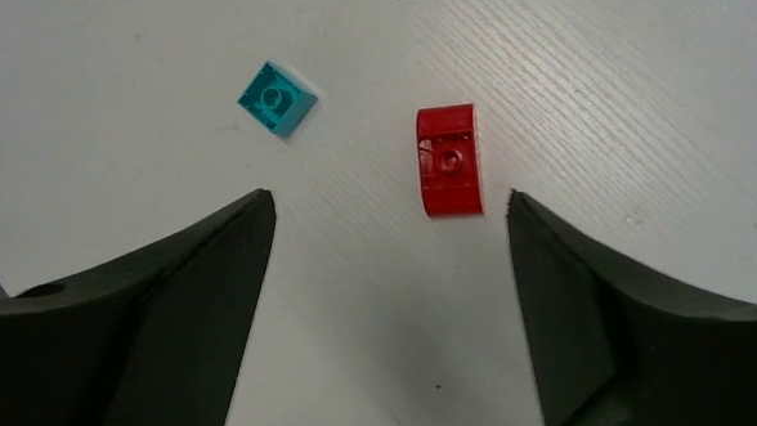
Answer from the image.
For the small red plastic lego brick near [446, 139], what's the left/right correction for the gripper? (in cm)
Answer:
right: 2.5 cm
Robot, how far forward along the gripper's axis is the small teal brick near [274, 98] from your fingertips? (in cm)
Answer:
13.5 cm
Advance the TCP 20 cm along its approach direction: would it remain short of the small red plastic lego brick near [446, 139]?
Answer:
nope
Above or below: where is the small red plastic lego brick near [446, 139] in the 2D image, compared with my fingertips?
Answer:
above
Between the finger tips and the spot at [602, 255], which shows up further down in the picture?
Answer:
the spot at [602, 255]
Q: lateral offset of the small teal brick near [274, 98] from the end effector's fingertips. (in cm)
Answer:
left: 7.7 cm
